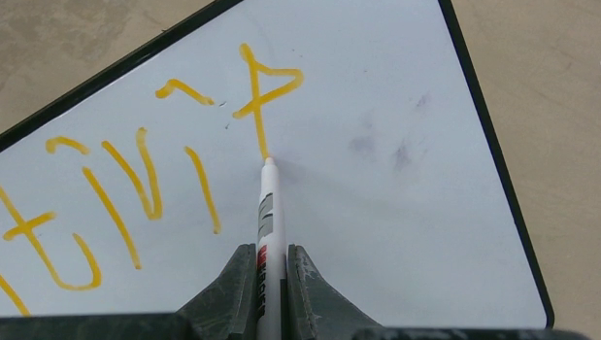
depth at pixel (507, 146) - 358 mm
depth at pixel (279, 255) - 124 mm
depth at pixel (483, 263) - 239 mm
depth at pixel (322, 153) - 198 mm
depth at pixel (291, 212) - 204 mm
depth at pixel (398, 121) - 200 mm
